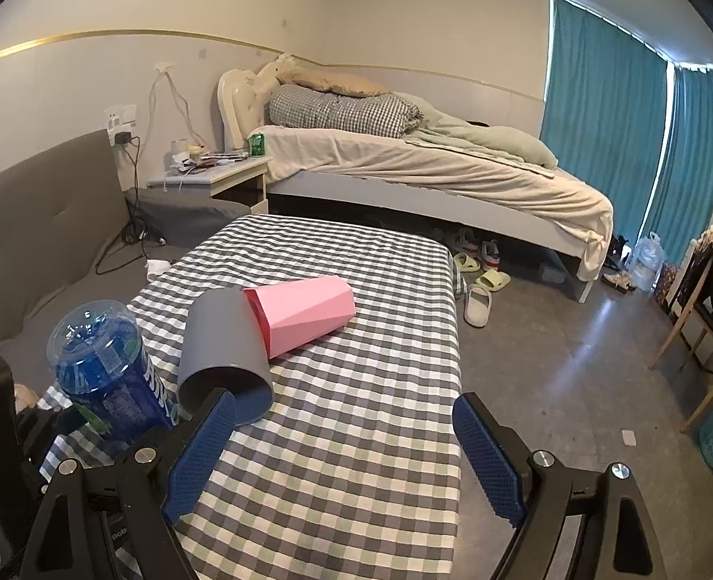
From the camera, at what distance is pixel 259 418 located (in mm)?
210

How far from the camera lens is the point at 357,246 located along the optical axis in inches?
19.10

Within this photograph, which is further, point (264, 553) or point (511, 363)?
point (511, 363)

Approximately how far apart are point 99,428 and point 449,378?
28.1cm

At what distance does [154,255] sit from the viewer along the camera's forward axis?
0.813 meters

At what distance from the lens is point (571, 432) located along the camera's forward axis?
0.731 meters

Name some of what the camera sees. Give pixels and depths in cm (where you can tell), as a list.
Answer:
- pink faceted cup (306, 312): 26.0 cm
- wooden chair (677, 327)
- grey cup (221, 352): 18.2 cm
- grey sofa (23, 254)
- bed (446, 174): 131.4 cm
- nightstand (217, 174): 105.1 cm

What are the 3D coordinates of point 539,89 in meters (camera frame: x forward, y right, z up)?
(2.003, 1.698, 1.878)

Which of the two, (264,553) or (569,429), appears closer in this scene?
(264,553)

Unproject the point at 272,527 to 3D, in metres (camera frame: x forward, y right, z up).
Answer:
(0.145, -0.052, -0.148)

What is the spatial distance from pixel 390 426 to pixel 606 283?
7.703 ft

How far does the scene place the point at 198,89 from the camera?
1153mm

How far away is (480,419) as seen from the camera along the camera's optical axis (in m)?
0.086

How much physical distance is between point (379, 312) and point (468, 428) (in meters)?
0.254

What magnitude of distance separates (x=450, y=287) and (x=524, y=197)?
1.149m

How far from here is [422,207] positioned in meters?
1.387

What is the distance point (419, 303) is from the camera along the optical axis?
367mm

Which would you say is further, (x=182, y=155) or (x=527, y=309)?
(x=527, y=309)
